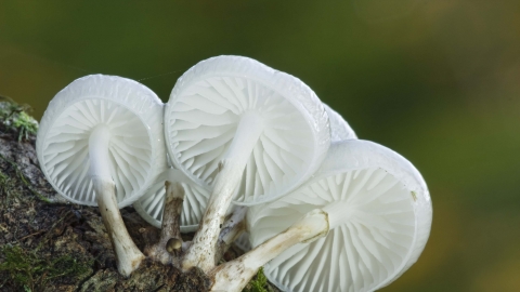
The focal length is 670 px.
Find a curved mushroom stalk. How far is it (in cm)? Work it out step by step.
Pixel: (109, 202)
Edge pixels: (93, 130), (129, 274)
Size in the image = √((129 − 93)² + (274 − 130)²) = 148 px
Real size ≈ 3.8 cm
Depth = focal length × real size ÷ size in the image = 670 × 3.8 ÷ 148 = 17.2 cm
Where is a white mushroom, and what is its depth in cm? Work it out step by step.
Pixel: (243, 138)
Edge pixels: (191, 266), (267, 67)
Size in the image = √((267 − 191)² + (266 − 67)²) = 213 px
Real size ≈ 5.6 cm
Depth = focal length × real size ÷ size in the image = 670 × 5.6 ÷ 213 = 17.6 cm
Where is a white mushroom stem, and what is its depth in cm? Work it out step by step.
Pixel: (223, 193)
Edge pixels: (186, 269), (255, 113)
Size in the image = √((255 − 186)² + (269 − 113)²) = 171 px
Real size ≈ 4.4 cm
Depth = focal length × real size ÷ size in the image = 670 × 4.4 ÷ 171 = 17.2 cm
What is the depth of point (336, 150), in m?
0.17
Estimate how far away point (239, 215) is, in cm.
19.0
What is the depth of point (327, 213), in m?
0.18
